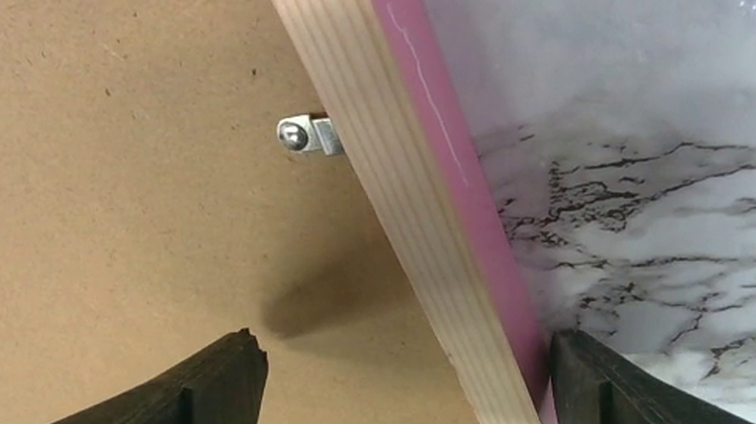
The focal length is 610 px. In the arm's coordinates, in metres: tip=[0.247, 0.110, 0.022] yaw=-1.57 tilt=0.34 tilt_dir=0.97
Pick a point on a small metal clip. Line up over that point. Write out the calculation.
Small metal clip: at (305, 132)
Going straight down, the gripper lands at: (414, 326)
Error right in the picture ≈ -0.021 m
Error up in the picture ≈ 0.052 m
Picture right, in the arm's axes = (cos(yaw), sin(yaw)) = (cos(-1.57), sin(-1.57)) = (0.001, -1.000)
Picture up, in the arm's axes = (-sin(yaw), cos(yaw)) = (1.000, 0.001)
Move = error right * picture right + error up * picture up = -0.021 * (0.001, -1.000) + 0.052 * (1.000, 0.001) = (0.052, 0.021) m
Goal = tip + move = (0.247, 0.110) + (0.052, 0.021) = (0.299, 0.131) m
Distance to move = sqrt(0.052^2 + 0.021^2) = 0.056 m
Lined up before the move (within 0.02 m)? 0.056 >= 0.02, so no
